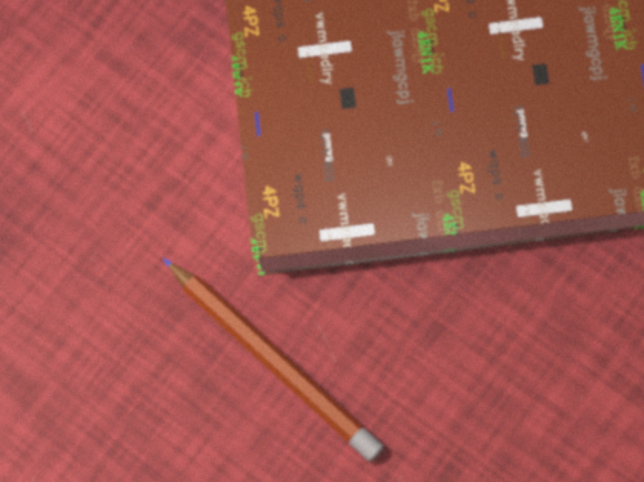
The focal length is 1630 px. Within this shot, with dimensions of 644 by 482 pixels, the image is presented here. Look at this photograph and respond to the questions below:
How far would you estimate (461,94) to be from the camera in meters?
0.785

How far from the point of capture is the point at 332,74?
79.1 cm

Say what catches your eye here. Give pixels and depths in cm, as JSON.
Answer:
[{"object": "pencil", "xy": [277, 363], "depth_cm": 77.6}, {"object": "book", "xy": [478, 85], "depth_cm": 78.5}]

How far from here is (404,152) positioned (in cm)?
77.8

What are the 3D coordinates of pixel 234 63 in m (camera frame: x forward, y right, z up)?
(0.795, -0.042, 0.086)

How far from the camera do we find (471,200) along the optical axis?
770 millimetres

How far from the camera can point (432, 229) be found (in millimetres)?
767

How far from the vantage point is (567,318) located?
2.575 ft

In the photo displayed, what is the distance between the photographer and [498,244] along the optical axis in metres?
0.796

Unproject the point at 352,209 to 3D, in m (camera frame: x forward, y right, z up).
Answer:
(0.772, 0.015, 0.015)

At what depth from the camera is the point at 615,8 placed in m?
0.793
